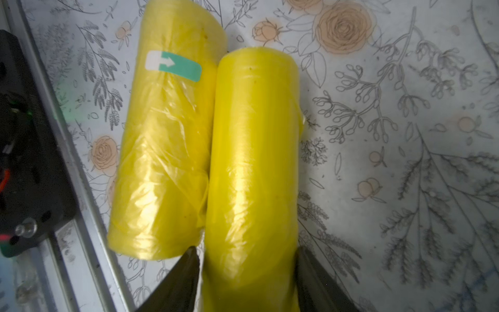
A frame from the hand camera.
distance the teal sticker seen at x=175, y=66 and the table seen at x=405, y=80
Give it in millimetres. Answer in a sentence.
The direct distance between the teal sticker seen at x=175, y=66 and the table seen at x=405, y=80 works out to 144 millimetres.

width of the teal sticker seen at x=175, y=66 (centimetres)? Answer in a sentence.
To grasp the teal sticker seen at x=175, y=66, the gripper must open about 1.0 centimetres.

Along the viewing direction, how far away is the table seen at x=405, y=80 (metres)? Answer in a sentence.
The estimated depth of the table seen at x=405, y=80 from the camera is 0.115 metres.

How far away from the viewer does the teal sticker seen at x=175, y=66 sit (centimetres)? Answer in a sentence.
Measured from the camera, the teal sticker seen at x=175, y=66 is 9.2 centimetres away.

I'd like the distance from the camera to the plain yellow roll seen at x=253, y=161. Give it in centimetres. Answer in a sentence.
From the lens, the plain yellow roll seen at x=253, y=161 is about 8.1 centimetres away.

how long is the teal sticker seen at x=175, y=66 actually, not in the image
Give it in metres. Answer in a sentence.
The true length of the teal sticker seen at x=175, y=66, not its pixel size, is 0.029 metres.

